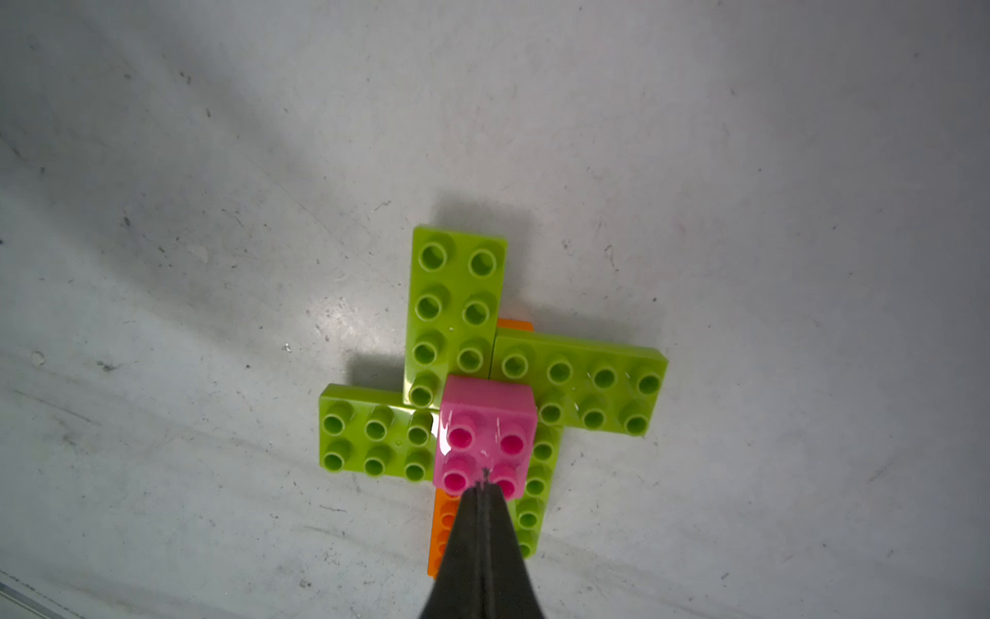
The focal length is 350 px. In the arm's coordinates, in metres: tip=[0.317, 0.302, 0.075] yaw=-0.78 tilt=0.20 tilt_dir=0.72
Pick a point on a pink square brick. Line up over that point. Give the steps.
Pink square brick: at (486, 433)
Spot straight below the gripper: (487, 457)
Offset right in the image ≈ 0.000 m
Offset up in the image ≈ 0.008 m
Image right, in the arm's axes = (cos(yaw), sin(yaw)) = (cos(-0.78), sin(-0.78)) = (0.711, -0.703)
Image up, in the arm's axes = (-sin(yaw), cos(yaw)) = (0.703, 0.711)
Move = offset right × image right + offset up × image up = 0.000 × (0.711, -0.703) + 0.008 × (0.703, 0.711) = (0.006, 0.006) m
New position = tip + move = (0.317, 0.302) + (0.006, 0.006) = (0.323, 0.308) m
Distance to move = √(0.006² + 0.006²) = 0.008 m
Lined up to begin with (within 0.02 m)? 0.008 < 0.02, so yes
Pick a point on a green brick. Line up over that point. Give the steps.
Green brick: at (376, 439)
Spot straight below the gripper: (487, 457)
Offset right in the image ≈ -0.041 m
Offset up in the image ≈ -0.004 m
Image right, in the arm's axes = (cos(yaw), sin(yaw)) = (cos(-0.78), sin(-0.78)) = (0.711, -0.703)
Image up, in the arm's axes = (-sin(yaw), cos(yaw)) = (0.703, 0.711)
Move = offset right × image right + offset up × image up = -0.041 × (0.711, -0.703) + (-0.004) × (0.703, 0.711) = (-0.032, 0.026) m
New position = tip + move = (0.317, 0.302) + (-0.032, 0.026) = (0.285, 0.328) m
Distance to move = √((-0.032)² + 0.026²) = 0.041 m
Lined up to begin with (within 0.02 m)? 0.041 ≥ 0.02, so no
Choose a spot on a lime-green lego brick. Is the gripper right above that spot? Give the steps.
Lime-green lego brick: at (459, 263)
Spot straight below the gripper: (487, 457)
Offset right in the image ≈ -0.010 m
Offset up in the image ≈ 0.058 m
Image right, in the arm's axes = (cos(yaw), sin(yaw)) = (cos(-0.78), sin(-0.78)) = (0.711, -0.703)
Image up, in the arm's axes = (-sin(yaw), cos(yaw)) = (0.703, 0.711)
Move = offset right × image right + offset up × image up = -0.010 × (0.711, -0.703) + 0.058 × (0.703, 0.711) = (0.034, 0.048) m
New position = tip + move = (0.317, 0.302) + (0.034, 0.048) = (0.351, 0.350) m
Distance to move = √(0.034² + 0.048²) = 0.059 m
Lined up (within 0.02 m)? 0.059 ≥ 0.02, so no
